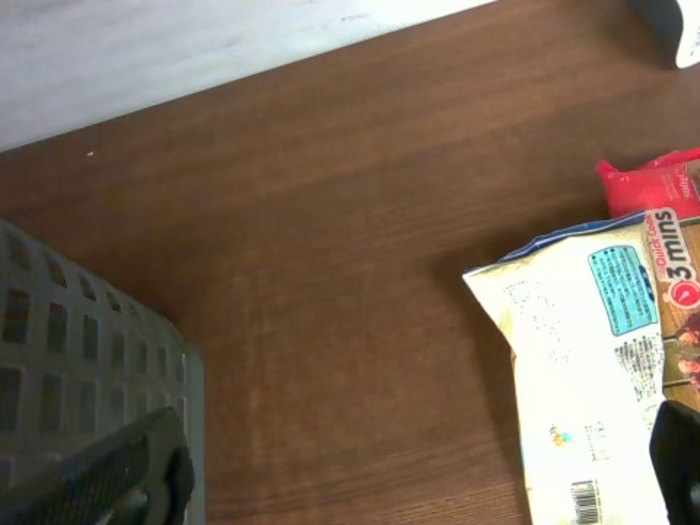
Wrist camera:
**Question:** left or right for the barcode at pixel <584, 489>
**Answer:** right

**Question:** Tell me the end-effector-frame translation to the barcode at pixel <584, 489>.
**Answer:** right by 106 millimeters, down by 193 millimeters and forward by 139 millimeters

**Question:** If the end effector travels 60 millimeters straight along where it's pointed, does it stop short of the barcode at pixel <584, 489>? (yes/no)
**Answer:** yes

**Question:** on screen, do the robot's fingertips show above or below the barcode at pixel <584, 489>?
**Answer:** above

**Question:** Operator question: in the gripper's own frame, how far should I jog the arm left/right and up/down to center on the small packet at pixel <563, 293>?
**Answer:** right by 98 millimeters and down by 90 millimeters

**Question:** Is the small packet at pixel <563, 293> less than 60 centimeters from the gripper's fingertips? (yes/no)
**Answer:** yes

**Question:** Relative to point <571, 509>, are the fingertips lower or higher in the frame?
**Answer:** higher

